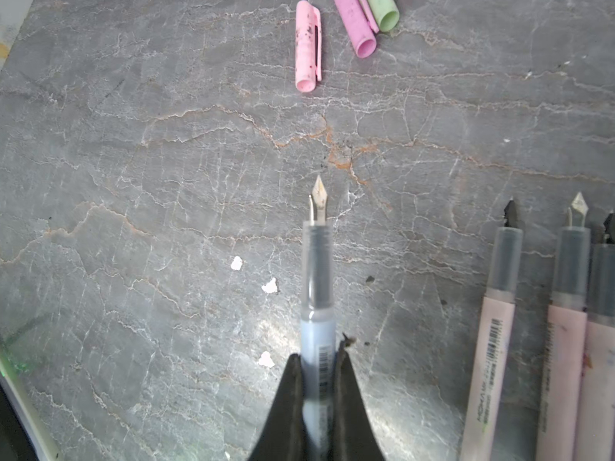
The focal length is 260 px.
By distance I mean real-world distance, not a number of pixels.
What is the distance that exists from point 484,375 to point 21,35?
1.963 feet

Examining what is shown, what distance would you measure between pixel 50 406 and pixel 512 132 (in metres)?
0.389

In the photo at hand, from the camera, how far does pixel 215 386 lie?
17.4 centimetres

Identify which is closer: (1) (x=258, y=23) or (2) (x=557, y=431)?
(2) (x=557, y=431)

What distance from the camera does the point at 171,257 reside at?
0.666 ft

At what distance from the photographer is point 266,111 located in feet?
0.616

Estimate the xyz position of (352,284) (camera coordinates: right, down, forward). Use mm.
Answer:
(26, 29, 149)

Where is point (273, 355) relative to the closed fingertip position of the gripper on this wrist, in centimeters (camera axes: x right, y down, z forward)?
(-2.4, 2.3, 6.5)

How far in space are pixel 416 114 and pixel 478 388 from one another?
0.135 m

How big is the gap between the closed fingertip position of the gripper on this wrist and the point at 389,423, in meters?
0.069

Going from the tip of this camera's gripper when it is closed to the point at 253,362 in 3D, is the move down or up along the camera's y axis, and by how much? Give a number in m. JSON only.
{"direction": "down", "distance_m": 0.029}

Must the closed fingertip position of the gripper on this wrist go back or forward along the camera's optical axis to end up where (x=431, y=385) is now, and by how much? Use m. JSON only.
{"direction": "forward", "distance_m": 0.033}

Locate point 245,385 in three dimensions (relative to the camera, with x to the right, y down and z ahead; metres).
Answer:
(-0.038, 0.091, 0.166)

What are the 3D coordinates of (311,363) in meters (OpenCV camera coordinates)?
(0.001, 0.040, 0.084)

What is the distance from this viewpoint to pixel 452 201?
13.5 centimetres

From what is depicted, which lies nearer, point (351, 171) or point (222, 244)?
point (351, 171)

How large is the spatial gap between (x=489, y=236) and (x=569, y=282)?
0.034 metres

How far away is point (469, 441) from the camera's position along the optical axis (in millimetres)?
121

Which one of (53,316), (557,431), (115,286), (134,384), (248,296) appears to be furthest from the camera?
(53,316)

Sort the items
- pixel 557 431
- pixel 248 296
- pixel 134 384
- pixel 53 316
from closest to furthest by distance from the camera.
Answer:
pixel 557 431 < pixel 248 296 < pixel 134 384 < pixel 53 316

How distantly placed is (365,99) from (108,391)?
0.905ft

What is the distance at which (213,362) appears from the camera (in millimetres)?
177

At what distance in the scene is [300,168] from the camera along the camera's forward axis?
0.171 meters

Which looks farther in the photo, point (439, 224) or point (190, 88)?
point (190, 88)

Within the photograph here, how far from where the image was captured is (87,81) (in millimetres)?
278

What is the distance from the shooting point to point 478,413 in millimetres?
120

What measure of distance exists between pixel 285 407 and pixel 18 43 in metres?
0.544
